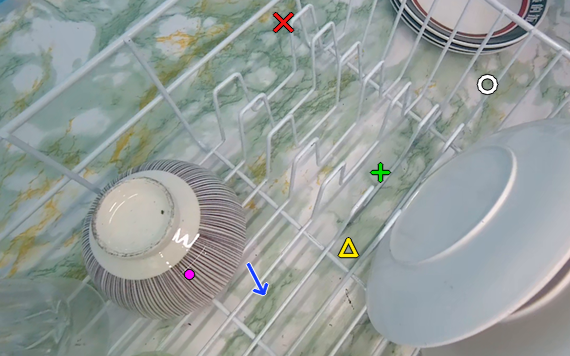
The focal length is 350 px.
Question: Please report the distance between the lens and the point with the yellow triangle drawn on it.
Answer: I'd estimate 0.308 m.

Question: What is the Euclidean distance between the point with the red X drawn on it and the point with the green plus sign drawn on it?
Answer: About 0.187 m.

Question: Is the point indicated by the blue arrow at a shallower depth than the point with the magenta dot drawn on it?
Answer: no

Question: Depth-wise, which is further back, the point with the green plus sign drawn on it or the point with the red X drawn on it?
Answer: The point with the red X drawn on it is deeper.

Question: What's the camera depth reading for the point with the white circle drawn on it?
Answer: The depth is 0.349 m.

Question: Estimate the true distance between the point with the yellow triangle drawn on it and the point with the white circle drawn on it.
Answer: Best guess: 0.223 m.

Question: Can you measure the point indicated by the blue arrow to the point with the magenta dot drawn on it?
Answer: Roughly 0.075 m in a straight line.

